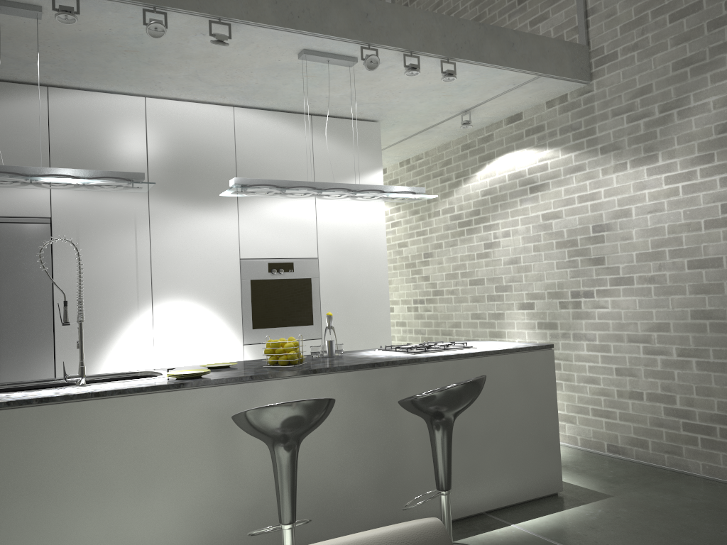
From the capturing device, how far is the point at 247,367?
3600 mm

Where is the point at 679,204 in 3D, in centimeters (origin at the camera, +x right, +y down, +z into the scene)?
(223, -48, 443)

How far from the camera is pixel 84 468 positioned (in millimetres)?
2767

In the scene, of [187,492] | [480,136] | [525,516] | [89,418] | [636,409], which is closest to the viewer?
[89,418]

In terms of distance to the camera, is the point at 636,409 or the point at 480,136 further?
the point at 480,136

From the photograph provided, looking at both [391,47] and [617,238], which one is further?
[617,238]

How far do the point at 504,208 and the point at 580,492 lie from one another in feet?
9.19

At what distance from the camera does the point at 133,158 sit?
4.78 meters

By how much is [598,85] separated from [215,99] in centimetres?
306

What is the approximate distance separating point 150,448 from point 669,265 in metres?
3.66

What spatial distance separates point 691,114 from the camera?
4.34m

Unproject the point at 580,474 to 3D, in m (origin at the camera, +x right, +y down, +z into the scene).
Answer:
(1.56, 1.46, 4.54)

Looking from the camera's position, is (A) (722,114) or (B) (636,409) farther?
(B) (636,409)

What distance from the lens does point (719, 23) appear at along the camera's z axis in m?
4.16

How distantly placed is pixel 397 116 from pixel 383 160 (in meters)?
1.74

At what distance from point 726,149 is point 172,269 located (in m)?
4.00

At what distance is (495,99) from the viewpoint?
213 inches

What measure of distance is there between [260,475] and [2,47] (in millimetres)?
3044

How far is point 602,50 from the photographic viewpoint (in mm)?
4983

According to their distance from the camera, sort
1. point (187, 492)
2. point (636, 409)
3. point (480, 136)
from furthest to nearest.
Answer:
point (480, 136) > point (636, 409) > point (187, 492)

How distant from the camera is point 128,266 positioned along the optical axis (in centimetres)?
471

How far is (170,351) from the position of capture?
4819mm

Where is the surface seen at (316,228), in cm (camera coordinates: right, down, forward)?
(-41, -39, 549)
